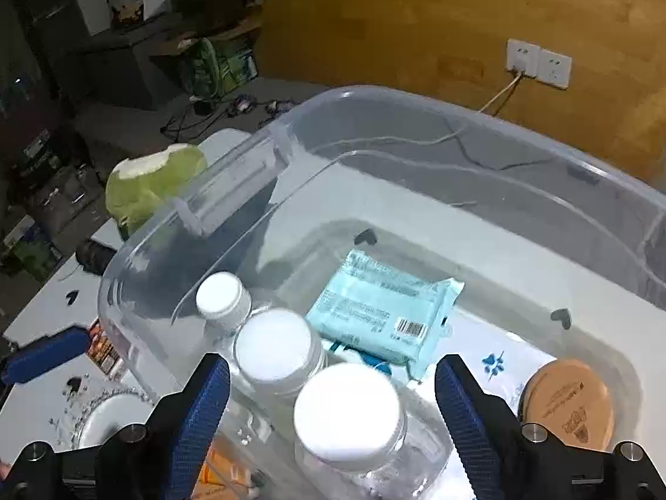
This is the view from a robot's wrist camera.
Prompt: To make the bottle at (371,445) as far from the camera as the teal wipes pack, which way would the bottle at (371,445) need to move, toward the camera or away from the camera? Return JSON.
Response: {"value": "away from the camera"}

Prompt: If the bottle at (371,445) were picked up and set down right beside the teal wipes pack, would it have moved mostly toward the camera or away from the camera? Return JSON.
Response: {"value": "away from the camera"}

